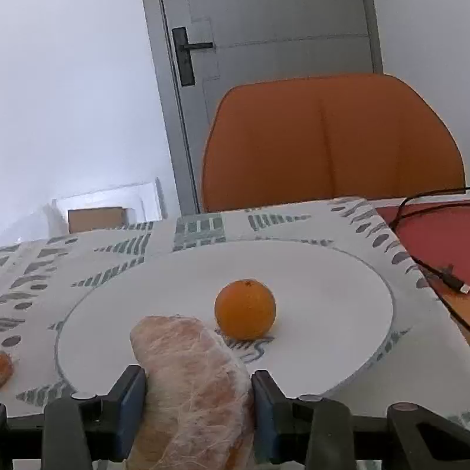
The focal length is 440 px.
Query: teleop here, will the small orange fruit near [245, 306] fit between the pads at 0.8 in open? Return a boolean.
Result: false
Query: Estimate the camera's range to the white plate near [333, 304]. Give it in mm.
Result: 279 mm
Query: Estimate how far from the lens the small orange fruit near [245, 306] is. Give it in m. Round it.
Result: 0.28 m
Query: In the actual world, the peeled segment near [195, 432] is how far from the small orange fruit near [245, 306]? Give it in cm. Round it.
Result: 17 cm
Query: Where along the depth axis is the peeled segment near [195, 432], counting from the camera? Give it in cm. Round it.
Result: 11 cm
